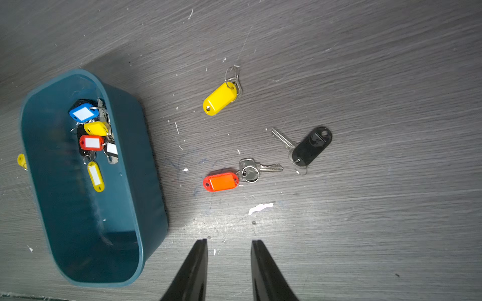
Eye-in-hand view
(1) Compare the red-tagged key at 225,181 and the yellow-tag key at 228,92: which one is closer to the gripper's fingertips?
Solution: the red-tagged key
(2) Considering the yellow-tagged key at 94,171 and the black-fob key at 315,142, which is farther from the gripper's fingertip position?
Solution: the yellow-tagged key
